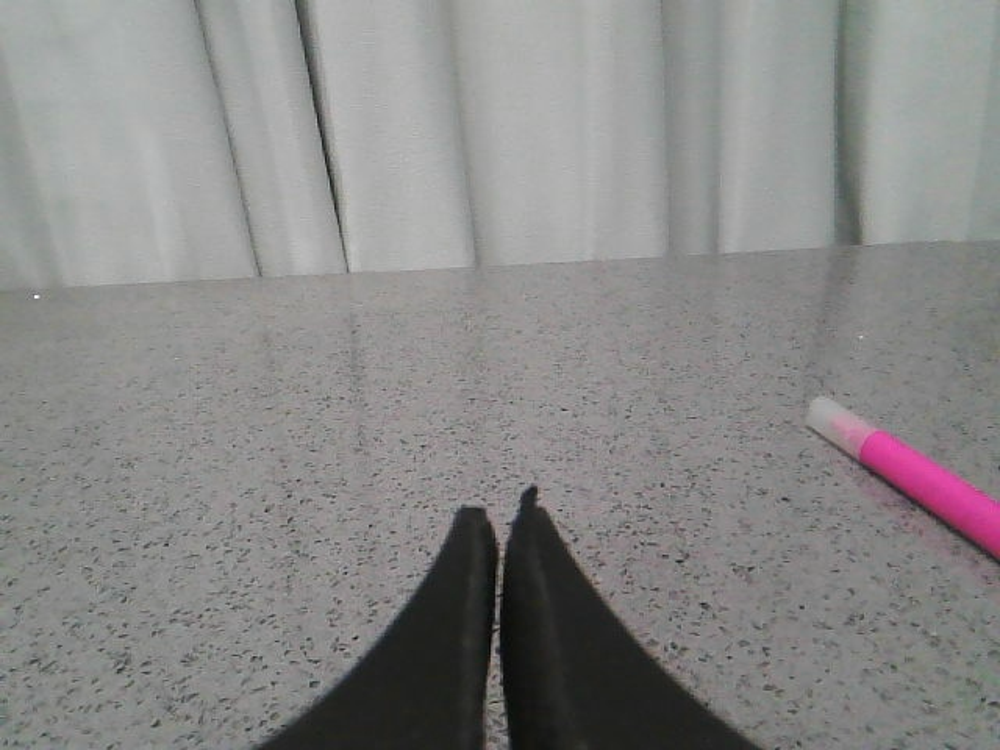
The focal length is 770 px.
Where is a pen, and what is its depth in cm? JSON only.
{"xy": [960, 503], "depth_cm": 26.6}
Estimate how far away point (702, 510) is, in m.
0.291
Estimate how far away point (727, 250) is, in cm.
62.2
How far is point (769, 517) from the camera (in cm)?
28.5
